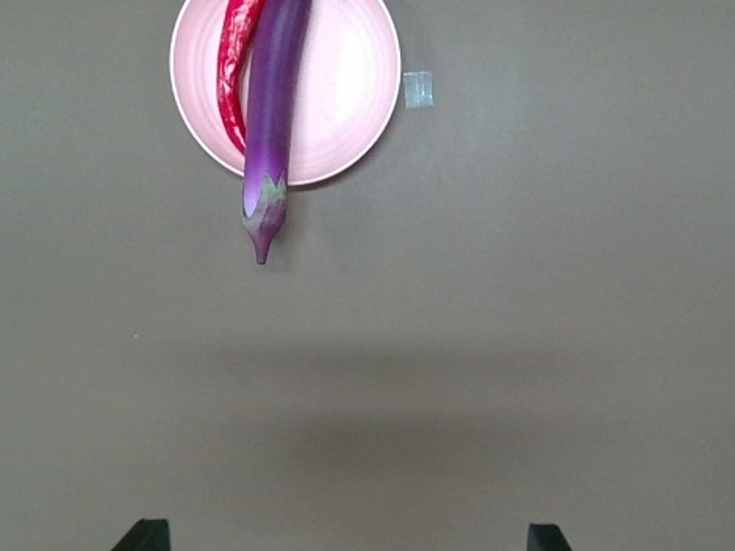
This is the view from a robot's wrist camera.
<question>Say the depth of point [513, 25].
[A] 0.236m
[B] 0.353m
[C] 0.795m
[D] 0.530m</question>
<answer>D</answer>
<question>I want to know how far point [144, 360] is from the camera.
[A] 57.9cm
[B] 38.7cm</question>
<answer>A</answer>
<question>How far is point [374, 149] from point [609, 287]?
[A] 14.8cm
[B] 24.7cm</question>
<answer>B</answer>
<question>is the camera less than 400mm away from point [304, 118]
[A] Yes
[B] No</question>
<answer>B</answer>
